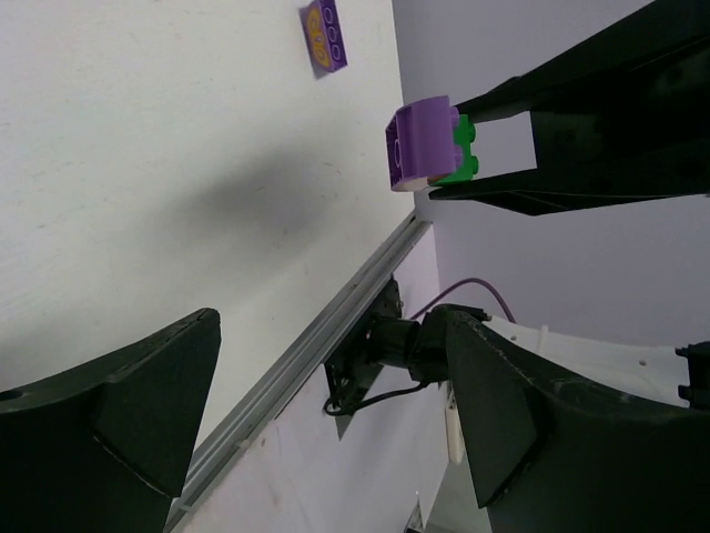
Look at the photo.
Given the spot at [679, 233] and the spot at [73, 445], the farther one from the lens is the spot at [679, 233].
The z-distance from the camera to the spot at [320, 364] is 47.4 centimetres.
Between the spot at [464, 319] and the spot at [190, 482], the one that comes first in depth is the spot at [464, 319].
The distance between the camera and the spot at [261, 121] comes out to 36.8 centimetres.
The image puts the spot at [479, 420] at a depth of 11.0 centimetres.
